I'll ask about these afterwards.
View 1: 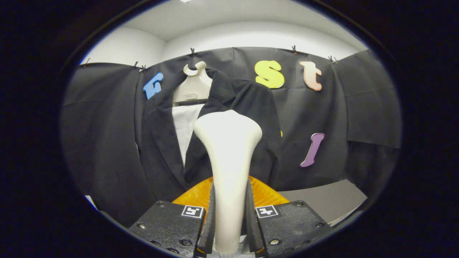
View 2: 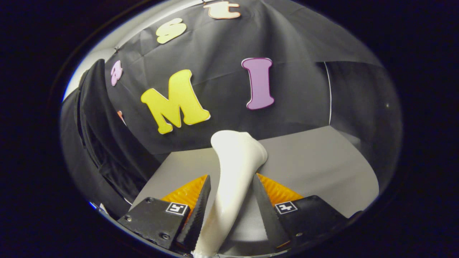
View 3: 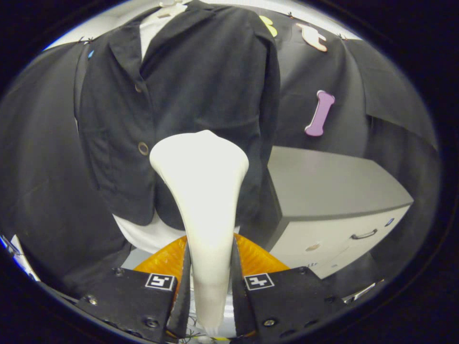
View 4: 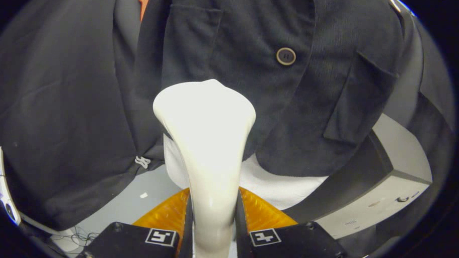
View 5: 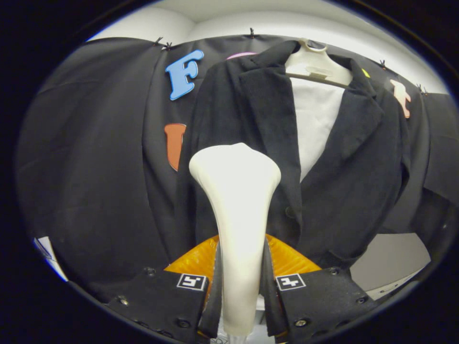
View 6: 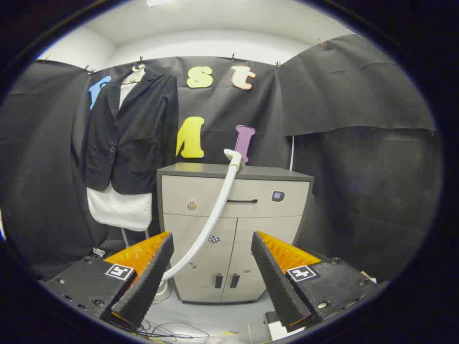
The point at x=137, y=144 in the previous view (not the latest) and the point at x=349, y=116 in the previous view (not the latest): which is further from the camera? point at x=137, y=144 in the previous view (not the latest)
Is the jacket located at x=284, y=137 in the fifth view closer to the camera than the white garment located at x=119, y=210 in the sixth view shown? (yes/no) Yes.
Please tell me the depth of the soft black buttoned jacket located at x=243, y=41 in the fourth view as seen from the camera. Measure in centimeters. 15.5
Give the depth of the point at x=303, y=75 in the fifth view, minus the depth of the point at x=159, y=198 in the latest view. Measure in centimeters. -28.8
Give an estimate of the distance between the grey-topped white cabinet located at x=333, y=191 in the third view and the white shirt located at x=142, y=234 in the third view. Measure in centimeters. 42.0
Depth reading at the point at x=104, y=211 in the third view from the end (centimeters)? 74.2
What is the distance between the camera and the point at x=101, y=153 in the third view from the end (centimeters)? 81.5
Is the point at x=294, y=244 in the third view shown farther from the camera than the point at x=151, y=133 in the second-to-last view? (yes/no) No.
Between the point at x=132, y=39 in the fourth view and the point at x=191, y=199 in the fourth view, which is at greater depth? point at x=132, y=39 in the fourth view
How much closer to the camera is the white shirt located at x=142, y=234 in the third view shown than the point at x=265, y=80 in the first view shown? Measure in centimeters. 38.0
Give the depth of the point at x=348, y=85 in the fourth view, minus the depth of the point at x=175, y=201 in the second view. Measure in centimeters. 7.6
